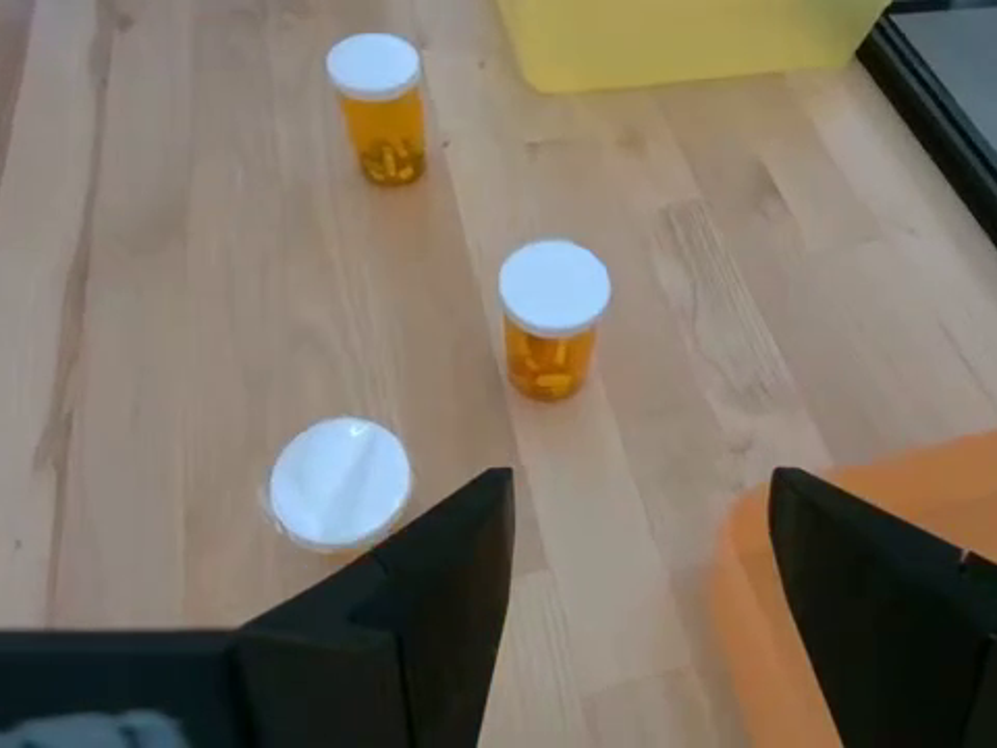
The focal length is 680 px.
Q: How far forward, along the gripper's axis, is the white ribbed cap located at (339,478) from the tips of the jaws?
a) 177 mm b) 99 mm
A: b
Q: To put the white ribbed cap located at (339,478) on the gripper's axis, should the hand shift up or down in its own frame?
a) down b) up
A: a
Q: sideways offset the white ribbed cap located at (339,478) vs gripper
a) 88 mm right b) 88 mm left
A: b
